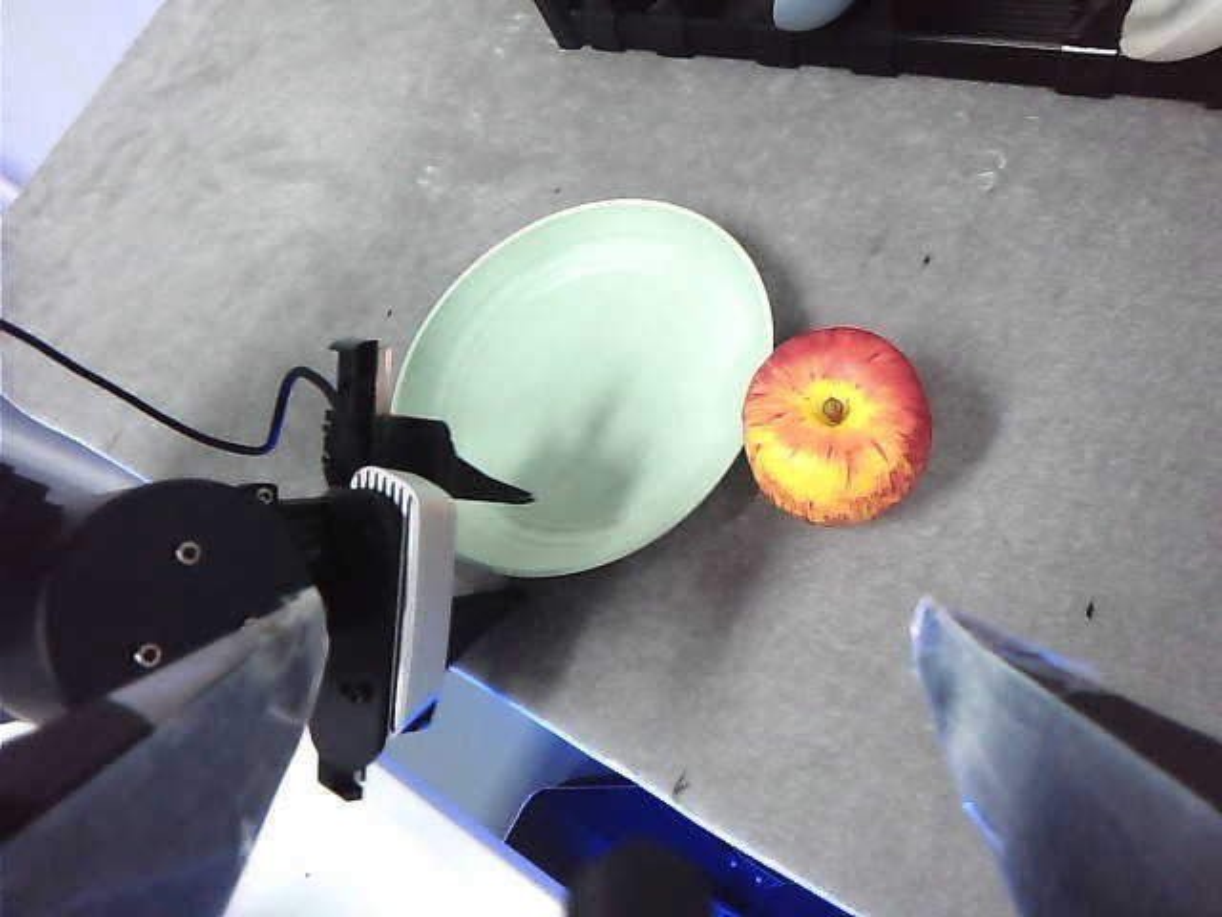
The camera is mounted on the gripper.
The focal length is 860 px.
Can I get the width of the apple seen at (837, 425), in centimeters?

Around 6.4cm

